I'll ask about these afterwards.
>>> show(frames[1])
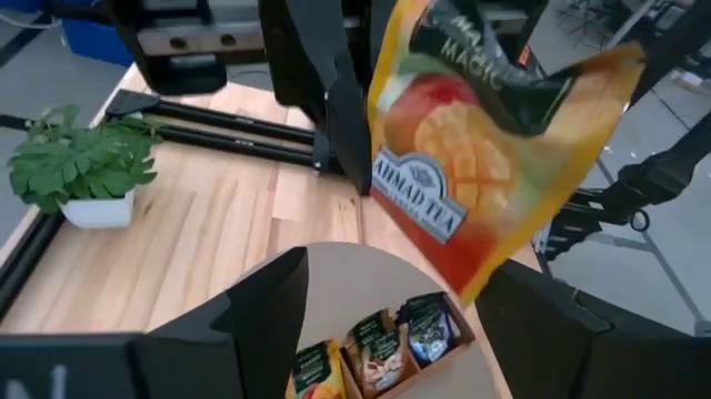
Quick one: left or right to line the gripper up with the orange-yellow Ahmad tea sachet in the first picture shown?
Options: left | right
right
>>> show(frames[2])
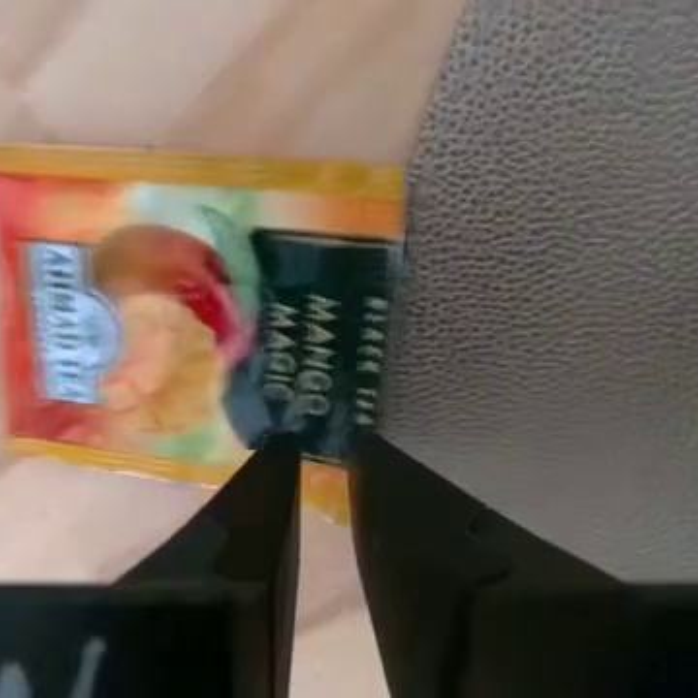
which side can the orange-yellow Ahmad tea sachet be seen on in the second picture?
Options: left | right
left
